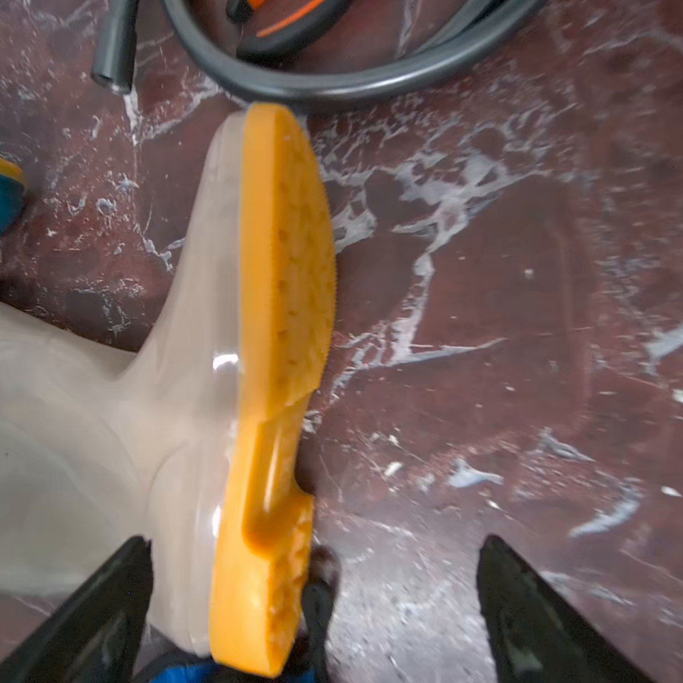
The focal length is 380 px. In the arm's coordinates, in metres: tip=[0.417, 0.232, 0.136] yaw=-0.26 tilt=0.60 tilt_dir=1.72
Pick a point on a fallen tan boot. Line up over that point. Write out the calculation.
Fallen tan boot: pixel (56, 426)
Spot straight below the gripper: (370, 455)
Offset right in the image ≈ -0.184 m
Offset up in the image ≈ 0.011 m
Image right, in the arm's axes = (cos(yaw), sin(yaw)) = (cos(-0.26), sin(-0.26)) = (0.966, -0.257)
Image up, in the arm's axes = (-sin(yaw), cos(yaw)) = (0.257, 0.966)
Move = offset right × image right + offset up × image up = -0.184 × (0.966, -0.257) + 0.011 × (0.257, 0.966) = (-0.175, 0.058) m
Target = tip + move = (0.417, 0.232) + (-0.175, 0.058) = (0.242, 0.290) m
Length of the move = √((-0.175)² + 0.058²) = 0.184 m
Lined up already (within 0.02 m)? 0.184 ≥ 0.02, so no
